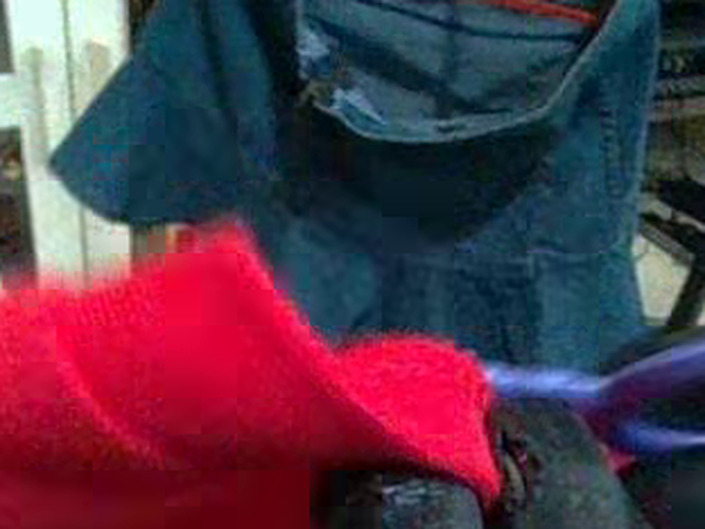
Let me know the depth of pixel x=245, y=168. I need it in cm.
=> 70.7 cm
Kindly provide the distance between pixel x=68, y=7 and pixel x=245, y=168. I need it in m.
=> 0.438 m
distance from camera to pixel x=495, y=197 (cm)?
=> 68.9 cm
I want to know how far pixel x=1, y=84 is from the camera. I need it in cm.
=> 103.8 cm
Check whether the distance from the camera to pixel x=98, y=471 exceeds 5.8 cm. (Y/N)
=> Y
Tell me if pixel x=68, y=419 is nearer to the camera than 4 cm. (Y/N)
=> N
